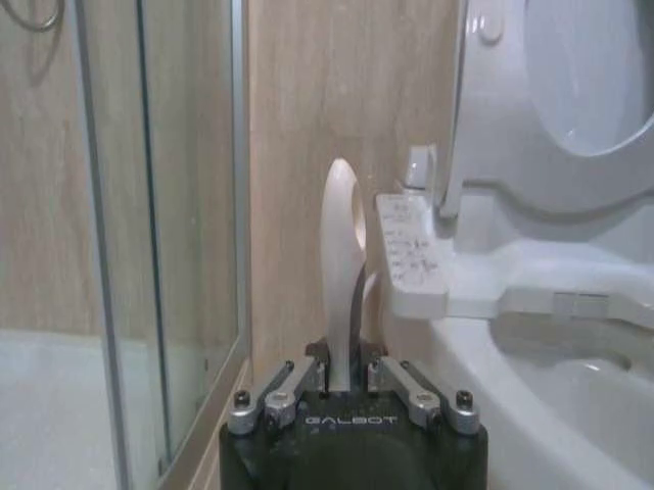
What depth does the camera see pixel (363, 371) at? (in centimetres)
About 17.1 centimetres
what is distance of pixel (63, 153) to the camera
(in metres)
About 0.872 metres
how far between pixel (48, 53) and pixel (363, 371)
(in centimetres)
About 105.6 centimetres
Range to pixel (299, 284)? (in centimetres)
About 85.6 centimetres
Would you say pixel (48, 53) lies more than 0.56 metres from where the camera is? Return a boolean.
True
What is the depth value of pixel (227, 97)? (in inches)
About 27.2 inches
